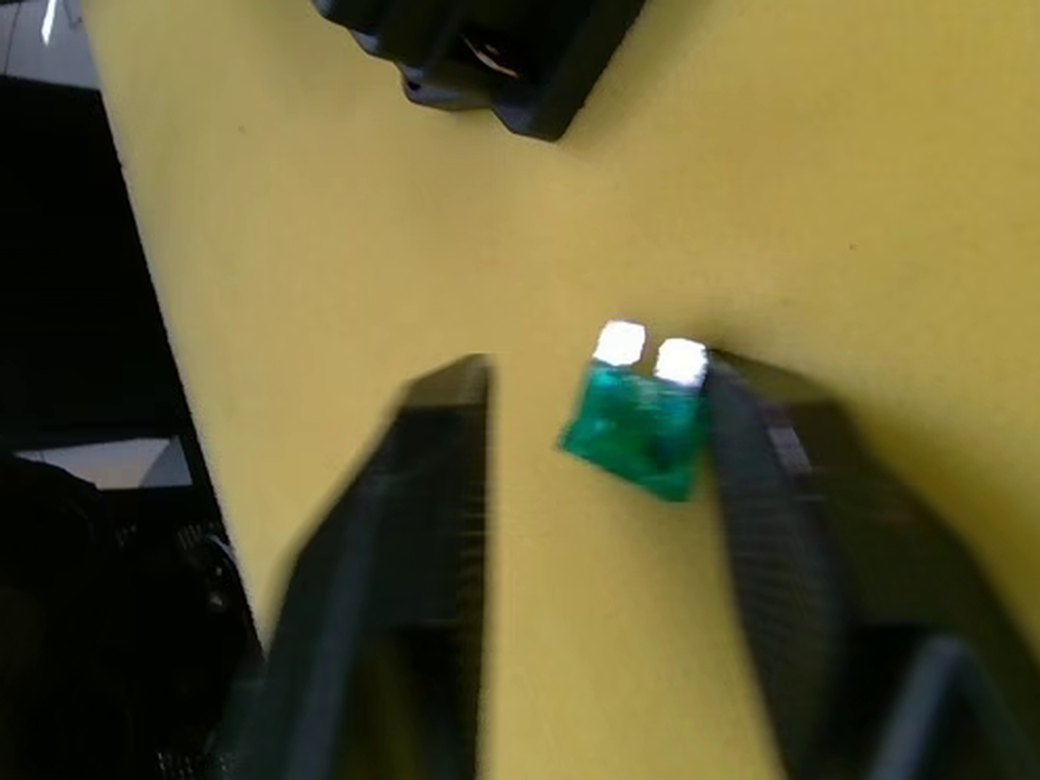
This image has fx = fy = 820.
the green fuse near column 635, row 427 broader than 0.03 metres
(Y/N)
N

